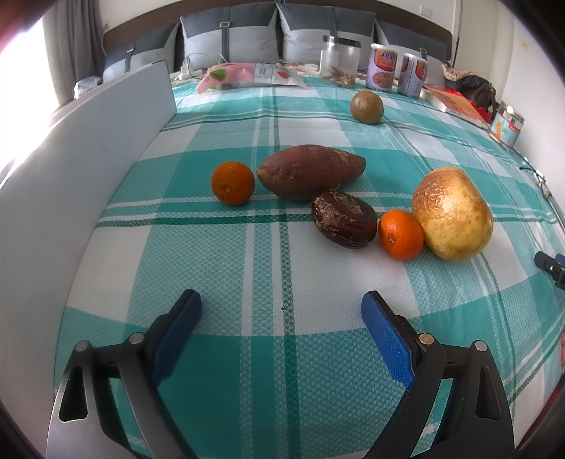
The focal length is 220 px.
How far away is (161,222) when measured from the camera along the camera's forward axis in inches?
5.90

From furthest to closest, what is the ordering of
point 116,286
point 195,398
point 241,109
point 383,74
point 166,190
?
point 383,74 > point 241,109 > point 166,190 > point 116,286 > point 195,398

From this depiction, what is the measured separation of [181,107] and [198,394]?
0.403 m

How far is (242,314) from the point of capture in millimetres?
112

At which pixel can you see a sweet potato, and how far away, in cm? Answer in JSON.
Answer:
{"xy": [311, 171], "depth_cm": 13.9}

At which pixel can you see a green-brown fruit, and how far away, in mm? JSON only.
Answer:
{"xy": [366, 107], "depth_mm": 236}

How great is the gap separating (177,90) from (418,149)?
0.524m

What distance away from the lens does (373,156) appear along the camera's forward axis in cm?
20.3

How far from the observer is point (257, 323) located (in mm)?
109

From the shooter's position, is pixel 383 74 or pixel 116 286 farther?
pixel 383 74

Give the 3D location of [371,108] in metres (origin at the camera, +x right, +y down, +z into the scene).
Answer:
(0.120, -0.165, 0.236)

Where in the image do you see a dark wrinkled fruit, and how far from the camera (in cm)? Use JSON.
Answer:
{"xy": [343, 220], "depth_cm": 12.0}

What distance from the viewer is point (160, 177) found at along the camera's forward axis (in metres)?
0.185

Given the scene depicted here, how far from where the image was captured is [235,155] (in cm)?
20.1

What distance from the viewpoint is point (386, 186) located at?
174mm

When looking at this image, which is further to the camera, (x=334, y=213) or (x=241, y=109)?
(x=241, y=109)

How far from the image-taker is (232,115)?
268 millimetres

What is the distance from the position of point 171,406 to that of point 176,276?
0.262ft

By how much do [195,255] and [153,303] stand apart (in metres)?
0.042

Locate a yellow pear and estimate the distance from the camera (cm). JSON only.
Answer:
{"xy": [452, 214], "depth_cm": 9.9}

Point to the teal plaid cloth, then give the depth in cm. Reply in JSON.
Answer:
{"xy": [247, 254], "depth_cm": 13.5}

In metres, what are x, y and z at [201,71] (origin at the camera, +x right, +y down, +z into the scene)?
(-0.407, -0.838, 0.843)

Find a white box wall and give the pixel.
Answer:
[88, 148]
